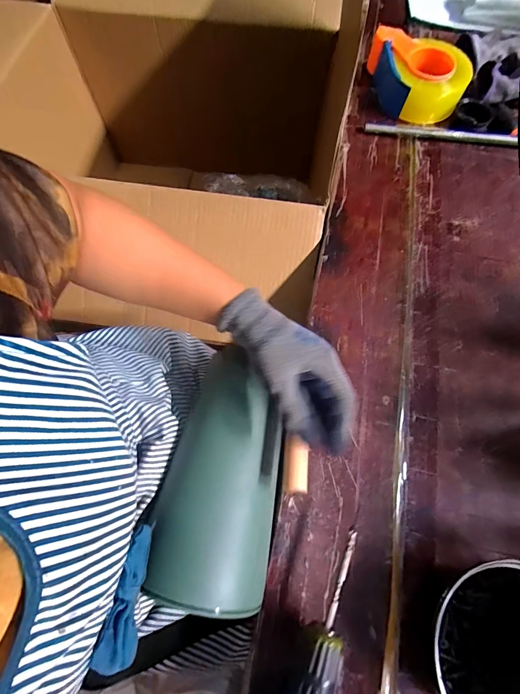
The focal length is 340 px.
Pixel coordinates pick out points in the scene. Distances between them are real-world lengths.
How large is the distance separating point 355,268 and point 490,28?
2.132 ft

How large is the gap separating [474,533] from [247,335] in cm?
32.2

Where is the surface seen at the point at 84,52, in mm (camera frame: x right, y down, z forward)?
(-429, -720, 844)

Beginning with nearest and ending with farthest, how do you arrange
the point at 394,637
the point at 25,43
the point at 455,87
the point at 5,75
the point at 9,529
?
the point at 9,529 < the point at 394,637 < the point at 455,87 < the point at 25,43 < the point at 5,75

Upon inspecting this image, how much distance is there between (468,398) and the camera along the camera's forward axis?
42.3 centimetres

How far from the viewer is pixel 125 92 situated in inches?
38.66

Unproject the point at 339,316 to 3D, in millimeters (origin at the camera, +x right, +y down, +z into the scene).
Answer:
(106, -41, 461)

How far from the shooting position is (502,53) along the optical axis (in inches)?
25.42

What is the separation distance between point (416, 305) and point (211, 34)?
2.397 feet

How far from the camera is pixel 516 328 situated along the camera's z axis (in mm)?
457

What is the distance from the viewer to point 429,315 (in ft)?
1.521

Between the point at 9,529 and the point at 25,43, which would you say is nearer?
the point at 9,529

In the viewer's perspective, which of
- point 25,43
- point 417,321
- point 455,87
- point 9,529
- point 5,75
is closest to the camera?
point 9,529

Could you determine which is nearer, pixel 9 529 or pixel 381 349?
pixel 9 529

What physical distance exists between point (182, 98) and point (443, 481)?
3.777 feet

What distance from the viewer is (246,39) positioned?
0.772 m

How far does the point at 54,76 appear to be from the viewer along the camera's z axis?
0.861m

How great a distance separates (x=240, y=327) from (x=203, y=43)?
0.790m

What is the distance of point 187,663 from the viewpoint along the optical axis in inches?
14.62

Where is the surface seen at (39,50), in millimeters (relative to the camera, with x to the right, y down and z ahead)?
(-513, -688, 801)

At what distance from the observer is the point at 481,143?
56.9cm

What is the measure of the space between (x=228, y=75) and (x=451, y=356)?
892mm
